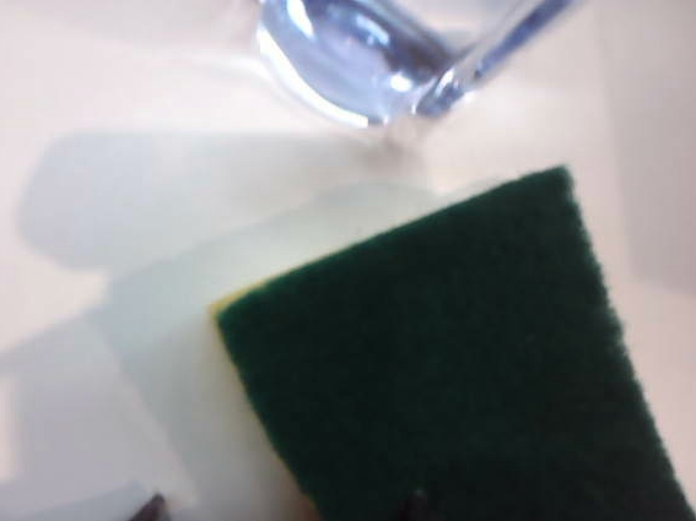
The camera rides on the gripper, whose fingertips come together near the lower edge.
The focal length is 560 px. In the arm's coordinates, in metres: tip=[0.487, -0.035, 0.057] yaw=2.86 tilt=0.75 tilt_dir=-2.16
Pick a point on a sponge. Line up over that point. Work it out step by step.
Sponge: at (453, 392)
Going straight down, the gripper lands at: (269, 503)
Gap right in the image ≈ 0.032 m
Gap up in the image ≈ 0.022 m
Image right, in the arm's axes = (cos(yaw), sin(yaw)) = (cos(2.86), sin(2.86)) = (-0.961, 0.278)
Image up, in the arm's axes = (-sin(yaw), cos(yaw)) = (-0.278, -0.961)
Move = gap right × image right + gap up × image up = 0.032 × (-0.961, 0.278) + 0.022 × (-0.278, -0.961) = (-0.037, -0.012) m
Target = tip + move = (0.487, -0.035) + (-0.037, -0.012) = (0.450, -0.047) m
Length of the move = √((-0.037)² + (-0.012)²) = 0.039 m
Lined up already (within 0.02 m)? 0.039 ≥ 0.02, so no
